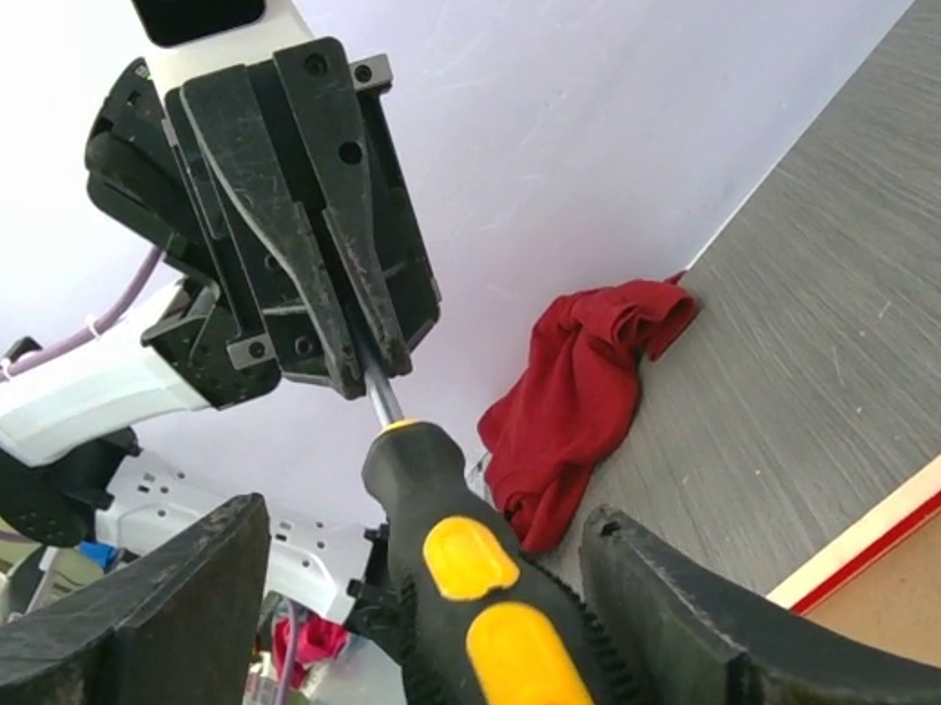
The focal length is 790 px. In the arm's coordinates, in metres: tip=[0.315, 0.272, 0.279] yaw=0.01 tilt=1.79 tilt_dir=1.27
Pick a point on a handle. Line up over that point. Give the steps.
Handle: at (494, 651)
Spot straight below the gripper: (420, 517)
Offset right in the image ≈ 0.018 m
Offset up in the image ≈ -0.050 m
Image right, in the arm's axes = (cos(yaw), sin(yaw)) = (cos(0.01), sin(0.01)) = (1.000, 0.010)
Image up, in the arm's axes = (-sin(yaw), cos(yaw)) = (-0.010, 1.000)
Move = offset right × image right + offset up × image up = 0.018 × (1.000, 0.010) + (-0.050) × (-0.010, 1.000) = (0.018, -0.050) m
Goal = tip + move = (0.315, 0.272) + (0.018, -0.050) = (0.333, 0.222) m
Length of the move = √(0.018² + (-0.050)²) = 0.053 m
Already lined up (within 0.02 m)? 0.053 ≥ 0.02, so no
